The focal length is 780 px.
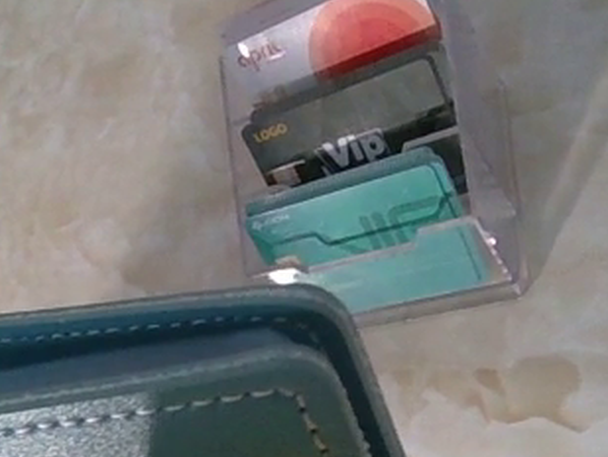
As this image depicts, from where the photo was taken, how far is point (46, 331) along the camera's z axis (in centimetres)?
9.4

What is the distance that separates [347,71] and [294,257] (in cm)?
7.7

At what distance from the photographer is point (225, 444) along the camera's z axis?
0.078 metres

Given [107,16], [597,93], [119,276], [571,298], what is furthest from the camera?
[107,16]

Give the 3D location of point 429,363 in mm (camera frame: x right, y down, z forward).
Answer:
(51, 55, 316)

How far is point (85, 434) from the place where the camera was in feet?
0.259

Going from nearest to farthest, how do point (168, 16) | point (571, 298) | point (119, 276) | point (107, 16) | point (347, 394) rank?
1. point (347, 394)
2. point (571, 298)
3. point (119, 276)
4. point (168, 16)
5. point (107, 16)

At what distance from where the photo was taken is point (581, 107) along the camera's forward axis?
12.51 inches

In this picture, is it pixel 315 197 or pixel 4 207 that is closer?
pixel 315 197

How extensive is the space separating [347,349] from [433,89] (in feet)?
0.744

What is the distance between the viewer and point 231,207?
405 mm

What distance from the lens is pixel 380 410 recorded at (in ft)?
0.276

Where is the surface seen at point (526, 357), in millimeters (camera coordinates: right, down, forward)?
(85, 49, 296)

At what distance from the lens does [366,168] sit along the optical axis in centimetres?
30.1

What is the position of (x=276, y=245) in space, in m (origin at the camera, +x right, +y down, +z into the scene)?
(-0.012, 0.007, 0.326)

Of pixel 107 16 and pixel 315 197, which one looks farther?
pixel 107 16

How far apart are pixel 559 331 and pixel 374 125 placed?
10.6cm

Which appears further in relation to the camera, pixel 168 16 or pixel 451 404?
pixel 168 16

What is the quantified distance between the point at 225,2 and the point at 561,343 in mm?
277

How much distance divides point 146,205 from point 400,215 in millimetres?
190

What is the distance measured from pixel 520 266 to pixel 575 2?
0.374 ft

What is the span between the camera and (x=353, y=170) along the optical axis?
30.4 cm

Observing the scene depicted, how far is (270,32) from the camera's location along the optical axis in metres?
0.315
